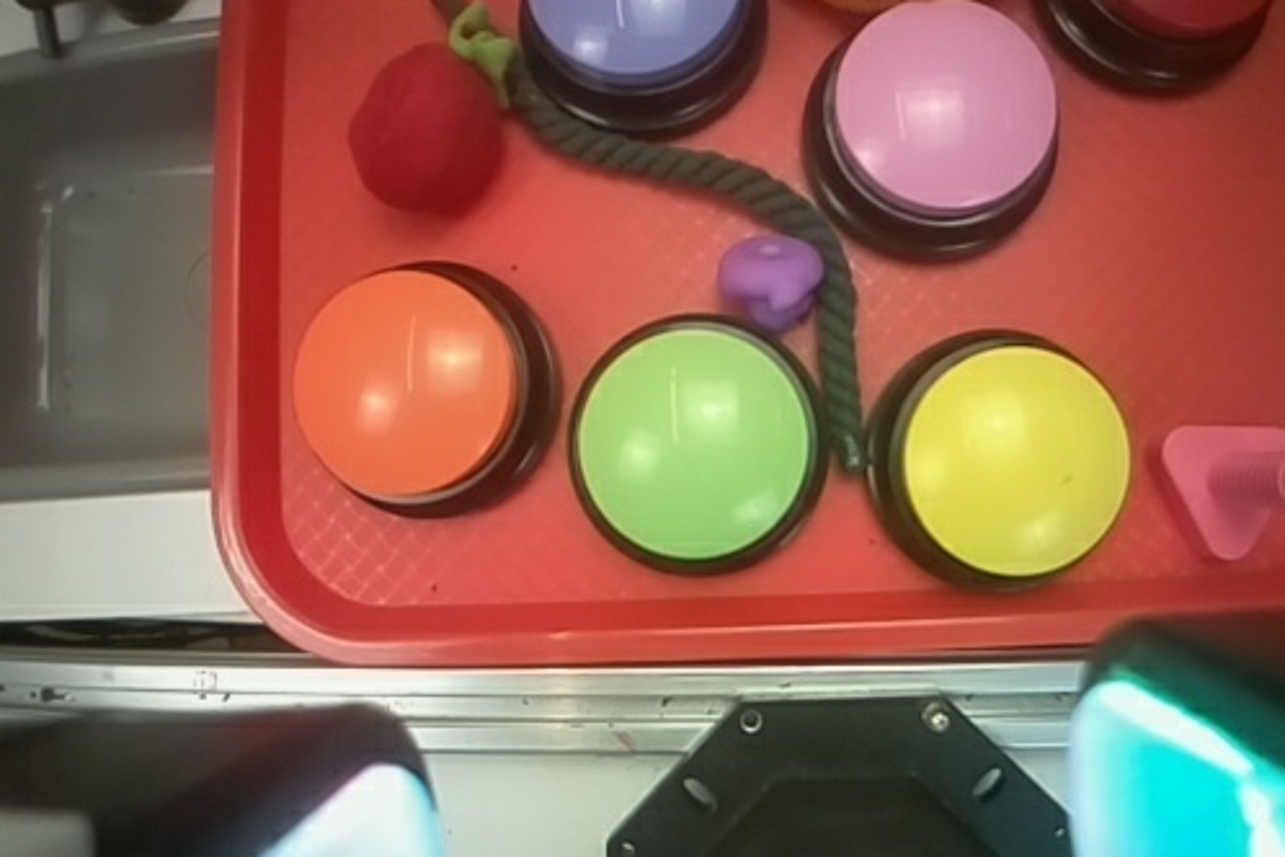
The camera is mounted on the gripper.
- Planning a pinch grasp on the red ball at pixel (427, 132): how wide is it? Answer in a sentence.
- I'd say 44 mm.
